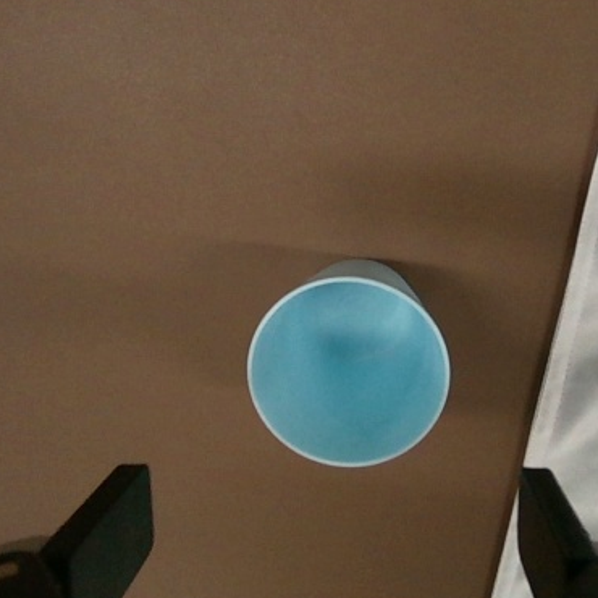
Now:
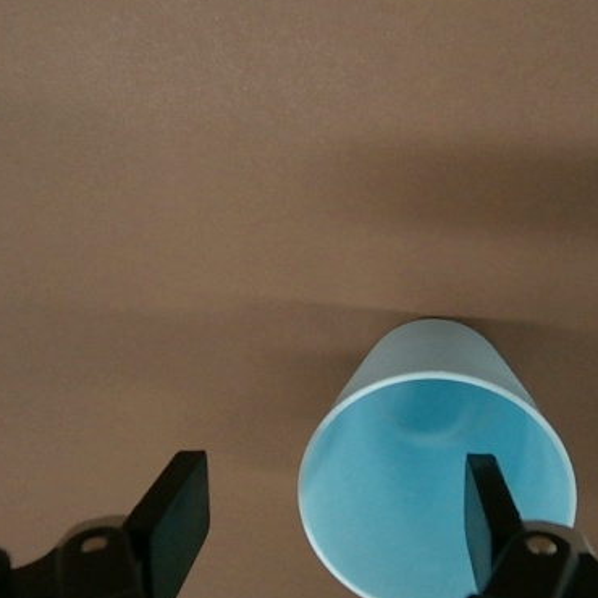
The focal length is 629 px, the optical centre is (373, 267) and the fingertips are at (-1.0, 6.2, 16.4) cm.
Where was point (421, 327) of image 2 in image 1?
[348, 263]
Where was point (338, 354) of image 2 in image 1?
[282, 286]
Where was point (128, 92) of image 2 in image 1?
[120, 69]
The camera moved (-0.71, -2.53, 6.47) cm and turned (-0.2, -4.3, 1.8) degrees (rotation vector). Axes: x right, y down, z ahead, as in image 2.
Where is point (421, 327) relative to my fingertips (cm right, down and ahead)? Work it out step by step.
Match in image 1: (348, 263)
Lens distortion: small
With the camera's turn undone = (348, 263) rotated by (0.2, 4.3, -1.8) degrees = (395, 261)
Disparity in y = 261 − 327 = -66 px
Pixels from centre = 261 − 267 = -6 px
Depth = (focal length × move down − pixels from centre × move ahead) / disparity = (629 × (-2.53) − (-6) × 6.47) / (-66) = (-1591.37 − (-38.82)) / (-66) = -1552.55 / (-66) = 23.5 cm
Right of the camera = (x − centre x) × depth / focal length = (421 − 373) × 23.5 / 629 = 1.8 cm
Down from the camera = (y − centre y) × depth / focal length = (327 − 267) × 23.5 / 629 = 2.2 cm
Offset = (right, down, depth) − fingertips = (1.8, 2.2, 23.5) − (-1.0, 6.2, 16.4) = (2.8, -4.0, 7.1) cm
Between the fingers? no
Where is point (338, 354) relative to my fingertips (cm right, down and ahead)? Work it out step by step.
Match in image 1: (282, 286)
Lens distortion: small
With the camera's turn undone = (282, 286) rotated by (0.2, 4.3, -1.8) degrees = (330, 286)
Disparity in y = 286 − 354 = -68 px
Pixels from centre = 286 − 267 = 19 px
Depth = (focal length × move down − pixels from centre × move ahead) / disparity = (629 × (-2.53) − 19 × 6.47) / (-68) = (-1591.37 − 122.93) / (-68) = -1714.3 / (-68) = 25.2 cm
Right of the camera = (x − centre x) × depth / focal length = (338 − 373) × 25.2 / 629 = -1.4 cm
Down from the camera = (y − centre y) × depth / focal length = (354 − 267) × 25.2 / 629 = 3.5 cm
Offset = (right, down, depth) − fingertips = (-1.4, 3.5, 25.2) − (-1.0, 6.2, 16.4) = (-0.4, -2.7, 8.8) cm
Between the fingers? no
